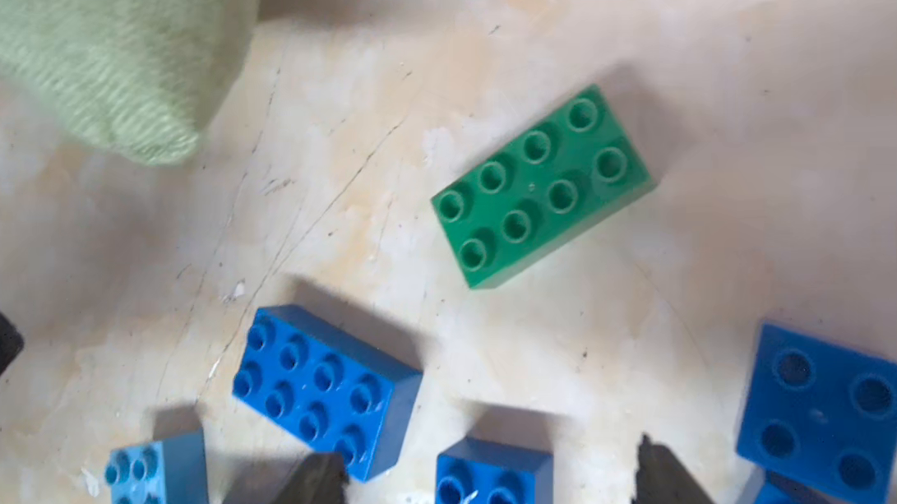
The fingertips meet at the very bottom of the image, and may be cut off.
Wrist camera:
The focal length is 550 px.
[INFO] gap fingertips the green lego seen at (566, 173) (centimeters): 9.1
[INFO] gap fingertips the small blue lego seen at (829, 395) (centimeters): 8.9
